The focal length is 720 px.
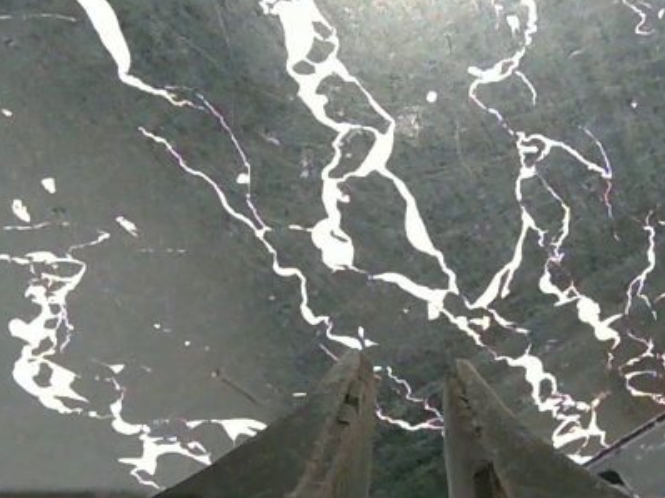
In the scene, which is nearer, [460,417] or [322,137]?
[460,417]

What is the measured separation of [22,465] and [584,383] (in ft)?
0.73

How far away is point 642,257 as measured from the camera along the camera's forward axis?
0.27 meters

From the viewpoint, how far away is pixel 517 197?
0.24 m

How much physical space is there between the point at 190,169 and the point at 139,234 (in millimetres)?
27

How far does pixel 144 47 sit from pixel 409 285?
11.6 centimetres

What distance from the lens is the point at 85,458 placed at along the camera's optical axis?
273 mm

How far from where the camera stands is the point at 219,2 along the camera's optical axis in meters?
0.19

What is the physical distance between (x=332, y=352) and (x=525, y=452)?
0.587 ft

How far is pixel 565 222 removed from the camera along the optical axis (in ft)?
0.82

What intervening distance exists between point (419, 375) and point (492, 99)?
114 millimetres

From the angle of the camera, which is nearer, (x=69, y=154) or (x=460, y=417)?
(x=460, y=417)

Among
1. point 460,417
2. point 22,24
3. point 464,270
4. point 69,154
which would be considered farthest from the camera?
point 464,270

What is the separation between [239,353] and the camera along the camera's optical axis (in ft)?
0.85

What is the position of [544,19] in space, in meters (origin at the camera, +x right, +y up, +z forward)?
(0.062, 0.067, 0.208)

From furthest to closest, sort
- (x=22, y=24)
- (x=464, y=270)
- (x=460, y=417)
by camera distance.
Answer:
(x=464, y=270) → (x=22, y=24) → (x=460, y=417)

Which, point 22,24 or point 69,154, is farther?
point 69,154

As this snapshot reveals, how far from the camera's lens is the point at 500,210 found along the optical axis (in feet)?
0.80

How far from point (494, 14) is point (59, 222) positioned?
139 mm

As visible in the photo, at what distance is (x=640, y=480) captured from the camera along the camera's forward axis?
357 millimetres

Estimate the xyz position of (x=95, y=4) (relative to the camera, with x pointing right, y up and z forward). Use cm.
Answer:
(-5.8, 6.0, 18.8)

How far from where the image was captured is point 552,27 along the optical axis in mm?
210

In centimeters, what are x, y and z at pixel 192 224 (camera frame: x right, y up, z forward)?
(-4.2, 0.7, 22.6)
